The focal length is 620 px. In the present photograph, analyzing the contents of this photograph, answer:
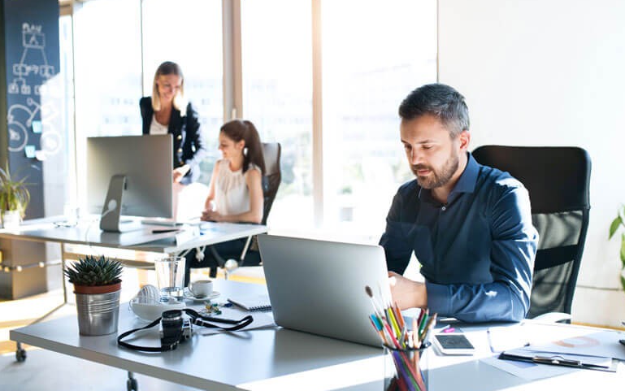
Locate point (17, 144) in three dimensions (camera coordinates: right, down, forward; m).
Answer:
(-2.29, -0.40, 4.84)

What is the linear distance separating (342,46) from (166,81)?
1459 mm

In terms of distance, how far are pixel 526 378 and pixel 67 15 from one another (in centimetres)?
645

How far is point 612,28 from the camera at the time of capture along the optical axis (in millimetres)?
3633

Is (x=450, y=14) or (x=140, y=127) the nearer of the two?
(x=450, y=14)

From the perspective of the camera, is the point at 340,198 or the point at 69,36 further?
the point at 69,36

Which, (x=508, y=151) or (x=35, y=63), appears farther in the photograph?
(x=35, y=63)

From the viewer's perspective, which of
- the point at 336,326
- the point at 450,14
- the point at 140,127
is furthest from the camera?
the point at 140,127

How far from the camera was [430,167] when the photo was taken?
5.91ft

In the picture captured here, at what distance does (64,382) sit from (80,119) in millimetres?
4169

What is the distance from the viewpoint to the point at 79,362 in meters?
3.33

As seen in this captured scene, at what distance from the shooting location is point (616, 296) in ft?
12.3

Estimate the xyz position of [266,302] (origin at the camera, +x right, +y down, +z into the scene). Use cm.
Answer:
(-13, 30, 176)

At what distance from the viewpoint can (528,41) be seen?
3.90 meters

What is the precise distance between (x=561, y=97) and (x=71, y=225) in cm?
305

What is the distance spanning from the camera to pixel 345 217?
502cm

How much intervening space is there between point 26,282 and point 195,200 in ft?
5.29

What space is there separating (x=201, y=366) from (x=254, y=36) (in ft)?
14.6

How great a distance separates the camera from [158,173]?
3151mm

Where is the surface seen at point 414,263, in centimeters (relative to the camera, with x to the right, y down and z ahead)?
(74, 49, 446)

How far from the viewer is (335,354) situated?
51.7 inches

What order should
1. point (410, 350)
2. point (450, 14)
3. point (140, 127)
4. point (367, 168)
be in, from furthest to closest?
point (140, 127) > point (367, 168) > point (450, 14) > point (410, 350)

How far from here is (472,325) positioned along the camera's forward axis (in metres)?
1.51
